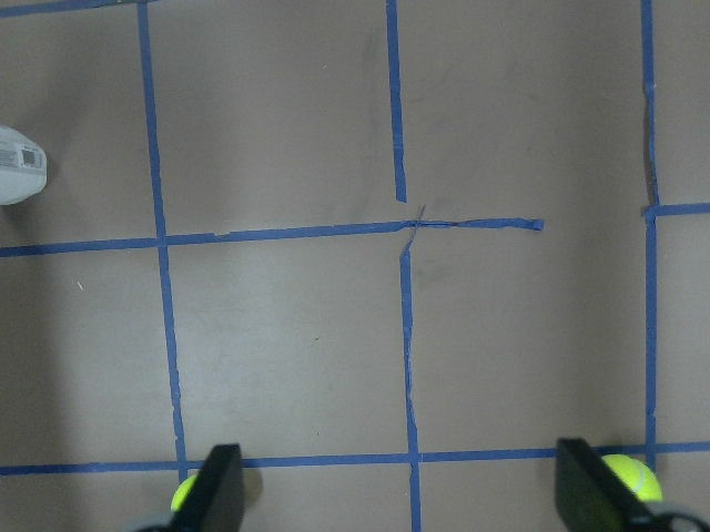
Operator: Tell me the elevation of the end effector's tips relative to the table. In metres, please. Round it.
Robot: 0.36 meters.
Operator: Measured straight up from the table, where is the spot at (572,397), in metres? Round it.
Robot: 0.00 meters.
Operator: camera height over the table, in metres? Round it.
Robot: 0.52 meters.
